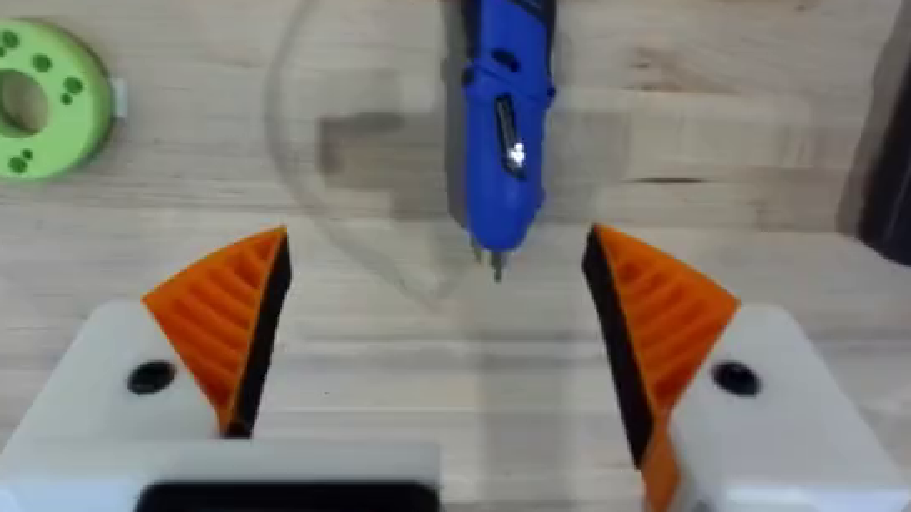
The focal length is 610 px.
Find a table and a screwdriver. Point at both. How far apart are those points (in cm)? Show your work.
Table: at (754, 75), depth ≈ 39.2 cm
Screwdriver: at (504, 84), depth ≈ 33.8 cm
Gap in the image plane ≈ 16.9 cm
Depth gap = 39.2 - 33.8 = 5.4 cm
Straight-line distance = √(gap in the image plane² + depth gap²) = √(16.9² + 5.4²) = 17.7 cm
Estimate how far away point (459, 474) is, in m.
0.463
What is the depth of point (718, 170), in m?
0.409
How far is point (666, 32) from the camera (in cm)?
37.8
